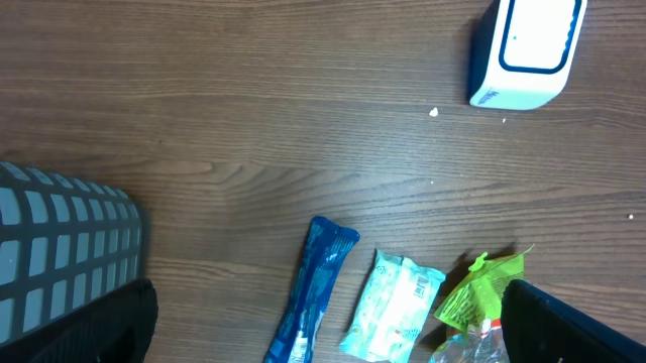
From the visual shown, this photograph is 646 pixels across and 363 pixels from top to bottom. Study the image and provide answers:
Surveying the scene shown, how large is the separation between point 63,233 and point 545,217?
498 millimetres

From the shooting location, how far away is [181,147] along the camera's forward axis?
42.0cm

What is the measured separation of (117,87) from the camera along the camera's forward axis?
1.399 ft

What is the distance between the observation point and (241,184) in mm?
415

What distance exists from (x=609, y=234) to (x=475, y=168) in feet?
0.60

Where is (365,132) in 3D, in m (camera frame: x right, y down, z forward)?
(0.052, -0.063, 0.416)

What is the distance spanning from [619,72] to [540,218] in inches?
8.47

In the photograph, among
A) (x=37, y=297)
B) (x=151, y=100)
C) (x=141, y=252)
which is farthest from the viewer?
(x=151, y=100)

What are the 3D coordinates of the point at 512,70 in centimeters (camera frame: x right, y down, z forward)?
(20.3, -12.2, 35.1)

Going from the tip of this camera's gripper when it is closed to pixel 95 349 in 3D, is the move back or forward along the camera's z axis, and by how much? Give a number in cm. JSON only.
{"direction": "back", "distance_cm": 2.9}

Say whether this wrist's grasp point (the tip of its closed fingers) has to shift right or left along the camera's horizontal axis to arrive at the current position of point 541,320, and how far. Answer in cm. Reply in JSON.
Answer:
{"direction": "right", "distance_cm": 4.9}

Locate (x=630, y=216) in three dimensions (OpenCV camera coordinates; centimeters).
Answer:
(38.0, 4.2, 40.3)

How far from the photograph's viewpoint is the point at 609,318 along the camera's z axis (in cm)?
39.7

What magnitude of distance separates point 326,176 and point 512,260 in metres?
0.24

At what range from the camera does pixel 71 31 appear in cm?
43.3

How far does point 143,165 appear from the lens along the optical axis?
419 millimetres

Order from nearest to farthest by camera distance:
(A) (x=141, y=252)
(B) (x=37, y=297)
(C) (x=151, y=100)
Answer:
(B) (x=37, y=297) < (A) (x=141, y=252) < (C) (x=151, y=100)

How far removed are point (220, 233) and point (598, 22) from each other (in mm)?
555

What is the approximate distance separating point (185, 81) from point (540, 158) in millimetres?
466

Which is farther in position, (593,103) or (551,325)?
(593,103)

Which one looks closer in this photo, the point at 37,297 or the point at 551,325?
the point at 551,325

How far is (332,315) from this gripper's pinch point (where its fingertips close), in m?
0.34

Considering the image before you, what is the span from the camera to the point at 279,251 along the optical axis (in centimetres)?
40.9

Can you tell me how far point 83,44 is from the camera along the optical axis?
0.43 metres

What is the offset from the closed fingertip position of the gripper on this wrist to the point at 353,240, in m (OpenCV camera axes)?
(0.034, 0.033, 0.284)

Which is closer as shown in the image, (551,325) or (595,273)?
(551,325)

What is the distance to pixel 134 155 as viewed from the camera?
0.42 meters
